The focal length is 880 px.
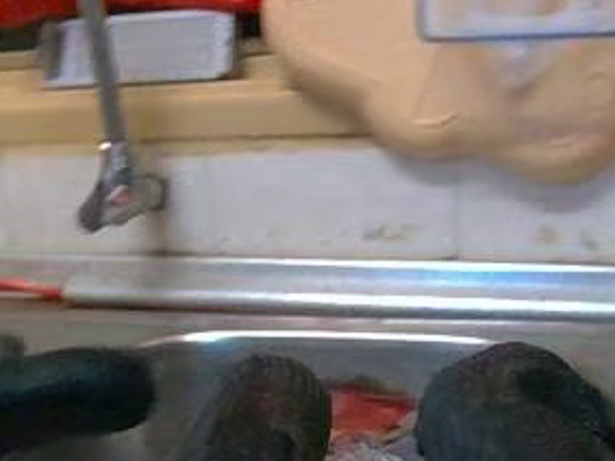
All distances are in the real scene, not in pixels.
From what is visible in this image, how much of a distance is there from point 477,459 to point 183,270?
61.2cm

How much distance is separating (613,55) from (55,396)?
0.468m

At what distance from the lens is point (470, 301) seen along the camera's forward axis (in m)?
0.586

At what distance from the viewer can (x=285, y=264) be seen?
659mm

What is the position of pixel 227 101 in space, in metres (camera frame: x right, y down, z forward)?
(-0.061, -0.096, 0.669)

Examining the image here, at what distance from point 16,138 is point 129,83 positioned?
0.111 meters

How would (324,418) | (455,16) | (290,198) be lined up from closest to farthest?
(324,418), (455,16), (290,198)

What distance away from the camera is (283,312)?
2.052ft

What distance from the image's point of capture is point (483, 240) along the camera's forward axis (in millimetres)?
617

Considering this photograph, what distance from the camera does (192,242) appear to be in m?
0.693

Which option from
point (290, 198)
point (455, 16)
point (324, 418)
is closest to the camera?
point (324, 418)

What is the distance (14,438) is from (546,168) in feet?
1.514

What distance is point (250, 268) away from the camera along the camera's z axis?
66.3 centimetres

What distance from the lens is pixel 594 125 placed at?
560mm

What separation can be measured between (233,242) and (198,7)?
7.17 inches

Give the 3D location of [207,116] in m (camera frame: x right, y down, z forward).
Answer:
(-0.077, -0.086, 0.677)

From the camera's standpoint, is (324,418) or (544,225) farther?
(544,225)

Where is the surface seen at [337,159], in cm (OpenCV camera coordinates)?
(2.1, -5.0, 64.0)

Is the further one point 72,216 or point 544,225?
point 72,216

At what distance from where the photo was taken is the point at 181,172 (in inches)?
26.96

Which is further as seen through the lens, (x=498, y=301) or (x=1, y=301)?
(x=1, y=301)

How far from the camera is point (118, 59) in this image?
2.335ft

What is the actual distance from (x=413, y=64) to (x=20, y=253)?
37.6cm
